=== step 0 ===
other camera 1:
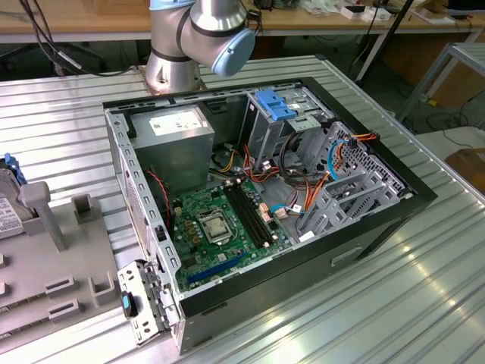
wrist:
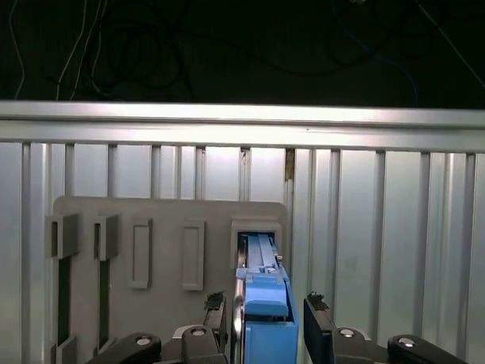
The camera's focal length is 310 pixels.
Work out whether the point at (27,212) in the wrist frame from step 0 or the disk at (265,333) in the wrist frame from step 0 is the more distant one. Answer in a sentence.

That would be the point at (27,212) in the wrist frame from step 0.

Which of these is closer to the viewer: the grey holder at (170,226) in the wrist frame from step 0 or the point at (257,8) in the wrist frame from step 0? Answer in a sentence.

I'd say the grey holder at (170,226) in the wrist frame from step 0.

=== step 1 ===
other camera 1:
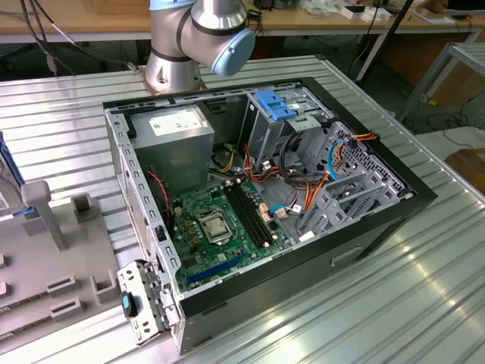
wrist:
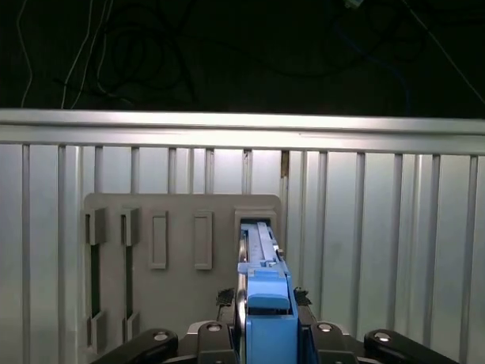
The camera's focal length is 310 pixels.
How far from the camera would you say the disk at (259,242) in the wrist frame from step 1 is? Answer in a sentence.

The depth is 20.7 cm.

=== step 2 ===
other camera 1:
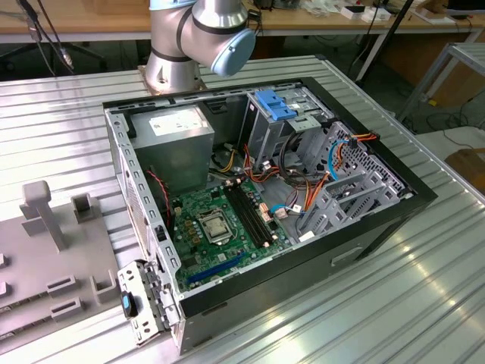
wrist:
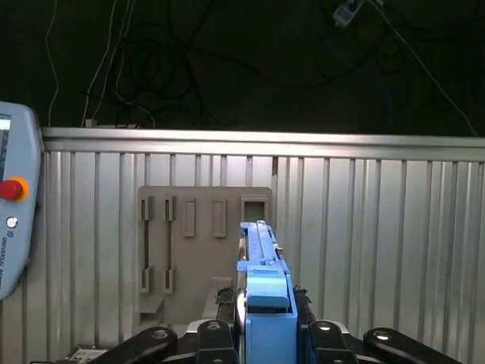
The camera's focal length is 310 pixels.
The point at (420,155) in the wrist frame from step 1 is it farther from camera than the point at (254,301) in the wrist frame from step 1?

yes

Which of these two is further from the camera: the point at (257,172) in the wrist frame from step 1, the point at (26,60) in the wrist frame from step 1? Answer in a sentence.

That's the point at (26,60) in the wrist frame from step 1.

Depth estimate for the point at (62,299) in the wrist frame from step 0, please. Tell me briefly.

About 26.8 cm.

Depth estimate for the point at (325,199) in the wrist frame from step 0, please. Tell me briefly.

27.8 cm from the camera.

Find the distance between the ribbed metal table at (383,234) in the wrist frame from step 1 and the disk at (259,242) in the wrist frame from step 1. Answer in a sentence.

It's about 18.7 cm.

